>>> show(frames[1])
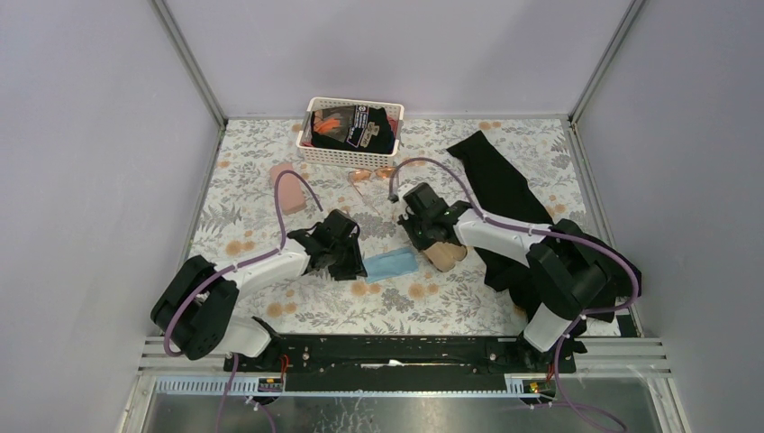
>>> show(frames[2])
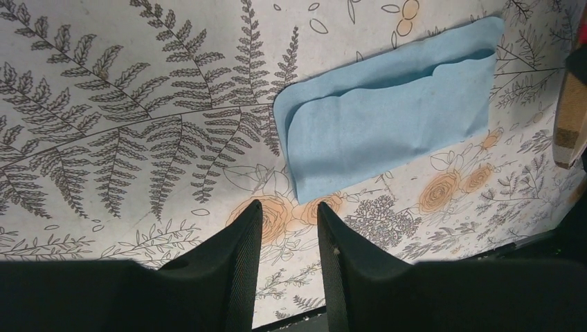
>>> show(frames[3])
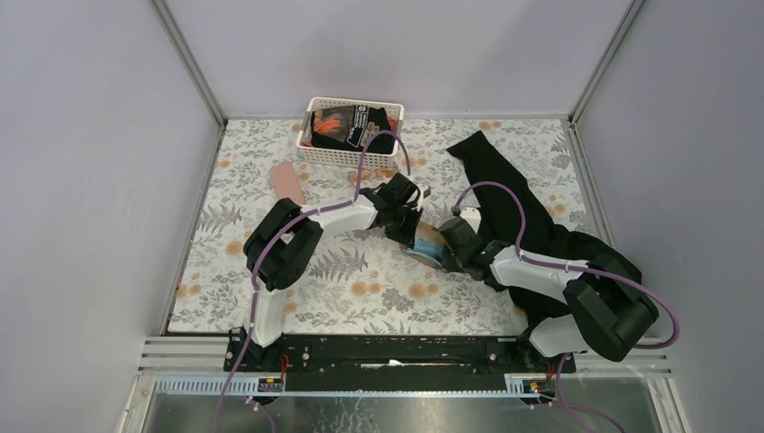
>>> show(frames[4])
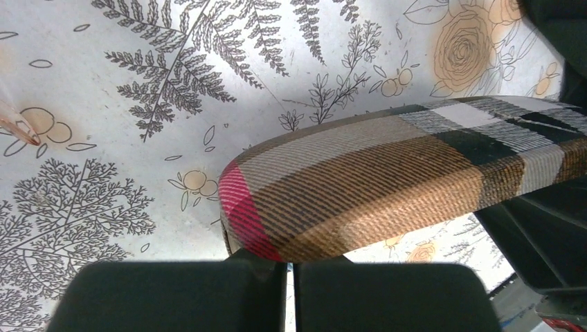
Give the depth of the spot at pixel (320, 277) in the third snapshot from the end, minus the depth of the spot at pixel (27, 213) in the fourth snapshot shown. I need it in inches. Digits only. 4.6
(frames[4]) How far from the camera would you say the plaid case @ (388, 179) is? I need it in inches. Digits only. 3.0
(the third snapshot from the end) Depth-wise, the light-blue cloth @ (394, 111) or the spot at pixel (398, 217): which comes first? light-blue cloth @ (394, 111)
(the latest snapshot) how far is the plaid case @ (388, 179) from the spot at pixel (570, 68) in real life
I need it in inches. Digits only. 7.9
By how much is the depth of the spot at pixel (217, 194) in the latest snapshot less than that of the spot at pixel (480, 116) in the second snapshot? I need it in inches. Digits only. 2.4
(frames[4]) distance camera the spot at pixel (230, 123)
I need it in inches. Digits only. 5.1
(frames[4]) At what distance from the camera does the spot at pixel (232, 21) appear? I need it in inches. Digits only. 4.5
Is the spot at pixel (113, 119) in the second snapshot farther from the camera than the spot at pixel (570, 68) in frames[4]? no
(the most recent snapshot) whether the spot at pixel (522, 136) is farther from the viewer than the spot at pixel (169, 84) no
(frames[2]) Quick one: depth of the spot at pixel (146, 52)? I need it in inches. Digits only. 4.2
